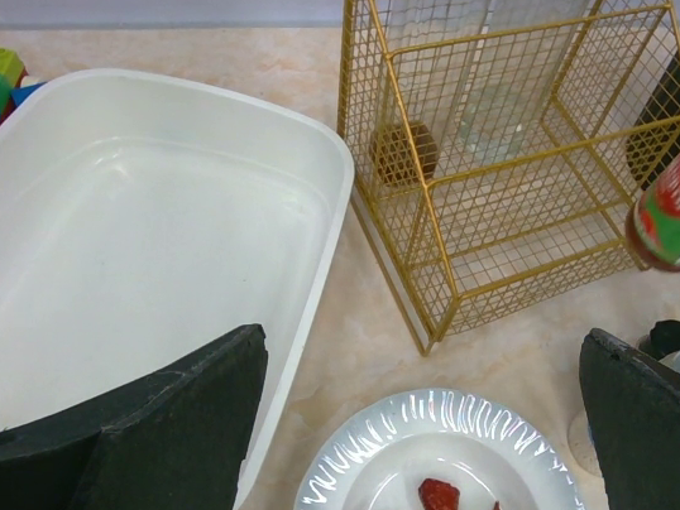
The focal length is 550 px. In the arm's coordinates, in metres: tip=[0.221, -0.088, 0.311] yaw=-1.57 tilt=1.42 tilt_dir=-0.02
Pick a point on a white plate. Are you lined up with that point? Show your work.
White plate: pixel (440, 434)
Spot straight below the gripper: (356, 501)
Gap right in the picture ≈ 0.059 m
Gap up in the picture ≈ 0.048 m
Picture right, in the arm's axes = (cos(yaw), sin(yaw)) = (cos(-1.57), sin(-1.57)) = (0.001, -1.000)
Picture up, in the arm's axes = (-sin(yaw), cos(yaw)) = (1.000, 0.001)
Move = gap right * picture right + gap up * picture up = 0.059 * (0.001, -1.000) + 0.048 * (1.000, 0.001) = (0.048, -0.059) m
Goal = tip + move = (0.221, -0.088) + (0.048, -0.059) = (0.269, -0.147) m
Length of the move = sqrt(0.048^2 + (-0.059)^2) = 0.076 m
Lined up (within 0.02 m)? 0.076 >= 0.02, so no
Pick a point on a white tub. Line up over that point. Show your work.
White tub: pixel (130, 230)
Spot straight below the gripper: (356, 501)
Gap right in the picture ≈ -0.212 m
Gap up in the picture ≈ 0.218 m
Picture right, in the arm's axes = (cos(yaw), sin(yaw)) = (cos(-1.57), sin(-1.57)) = (0.001, -1.000)
Picture up, in the arm's axes = (-sin(yaw), cos(yaw)) = (1.000, 0.001)
Move = gap right * picture right + gap up * picture up = -0.212 * (0.001, -1.000) + 0.218 * (1.000, 0.001) = (0.218, 0.212) m
Goal = tip + move = (0.221, -0.088) + (0.218, 0.212) = (0.439, 0.124) m
Length of the move = sqrt(0.218^2 + 0.212^2) = 0.304 m
Lined up to begin with (within 0.02 m)? 0.304 >= 0.02, so no
